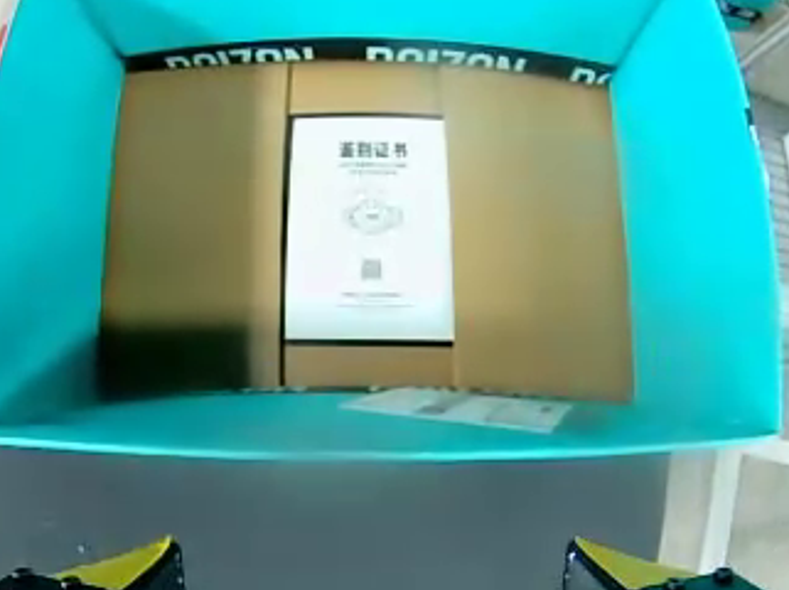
(1) In the picture, is moving to the teal box at (106, 8) from the centre a move away from or towards the left edge? Return JSON.
Solution: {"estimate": "towards"}
(2) Suppose the image were accidentally flipped left-to-right. On which side of centre would the teal box at (106, 8) then be, left or right? Return JSON.
Solution: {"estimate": "right"}
